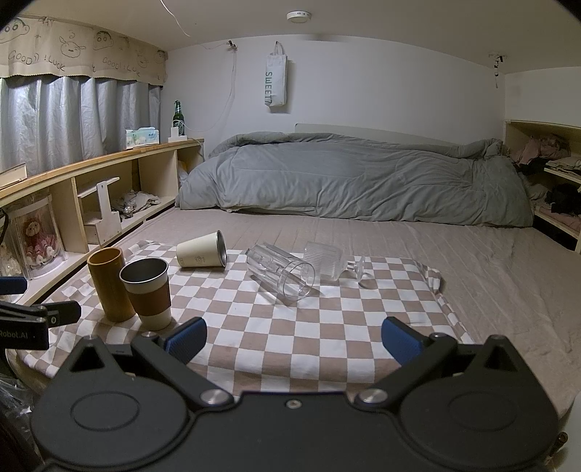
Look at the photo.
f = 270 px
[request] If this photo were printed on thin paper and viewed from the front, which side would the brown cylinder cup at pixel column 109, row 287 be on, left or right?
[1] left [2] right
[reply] 1
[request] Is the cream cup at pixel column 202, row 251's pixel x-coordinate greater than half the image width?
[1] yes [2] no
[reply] 2
